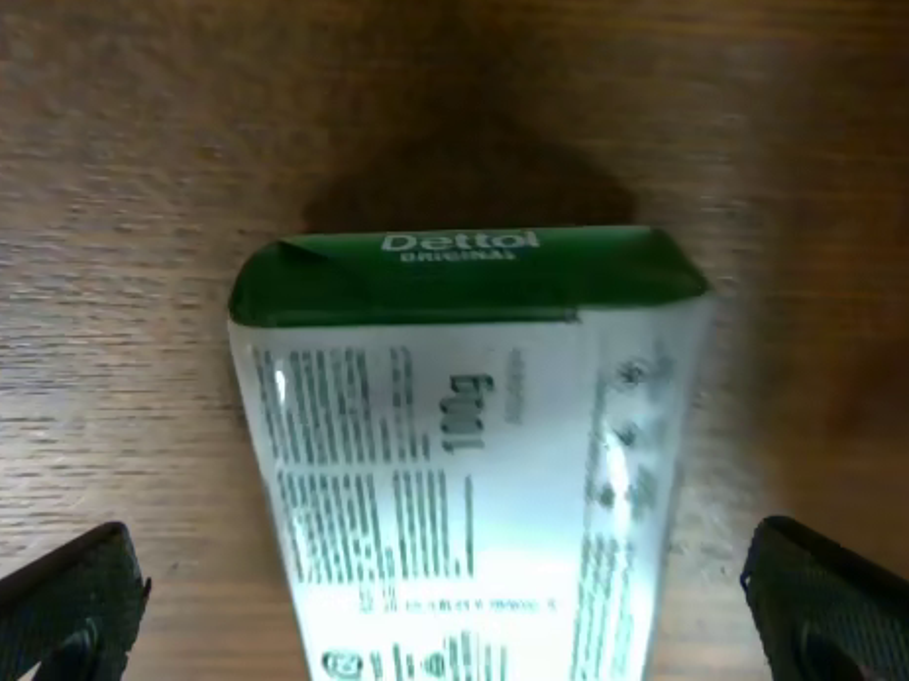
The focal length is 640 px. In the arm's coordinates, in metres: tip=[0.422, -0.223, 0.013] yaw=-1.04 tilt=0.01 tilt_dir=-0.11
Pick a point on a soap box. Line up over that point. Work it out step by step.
Soap box: at (472, 446)
Going straight down, the gripper lands at: (444, 554)
Gap right in the image ≈ 0.003 m
Gap up in the image ≈ 0.026 m
Image right, in the arm's axes = (cos(yaw), sin(yaw)) = (cos(-1.04), sin(-1.04)) = (0.506, -0.862)
Image up, in the arm's axes = (-sin(yaw), cos(yaw)) = (0.862, 0.506)
Move = gap right * image right + gap up * image up = 0.003 * (0.506, -0.862) + 0.026 * (0.862, 0.506) = (0.024, 0.011) m
Target = tip + move = (0.422, -0.223) + (0.024, 0.011) = (0.446, -0.212) m
Length of the move = sqrt(0.024^2 + 0.011^2) = 0.026 m
Lined up before the move (within 0.02 m)? 0.026 >= 0.02, so no
